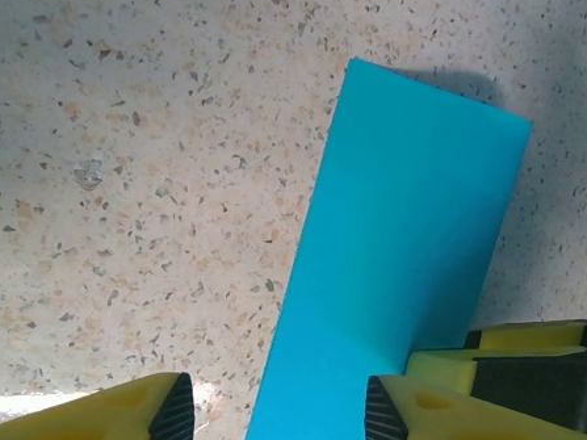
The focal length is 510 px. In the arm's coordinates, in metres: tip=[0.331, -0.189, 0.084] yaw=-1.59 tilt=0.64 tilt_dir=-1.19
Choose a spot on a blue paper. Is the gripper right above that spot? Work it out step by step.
Blue paper: at (419, 171)
Where the gripper would land: (141, 278)
Error right in the image ≈ 0.108 m
Error up in the image ≈ 0.023 m
Image right, in the arm's axes = (cos(yaw), sin(yaw)) = (cos(-1.59), sin(-1.59)) = (-0.019, -1.000)
Image up, in the arm's axes = (-sin(yaw), cos(yaw)) = (1.000, -0.019)
Move = error right * image right + error up * image up = 0.108 * (-0.019, -1.000) + 0.023 * (1.000, -0.019) = (0.021, -0.108) m
New position = tip + move = (0.331, -0.189) + (0.021, -0.108) = (0.352, -0.297) m
Length of the move = sqrt(0.021^2 + (-0.108)^2) = 0.110 m
Lined up (within 0.02 m)? 0.110 >= 0.02, so no
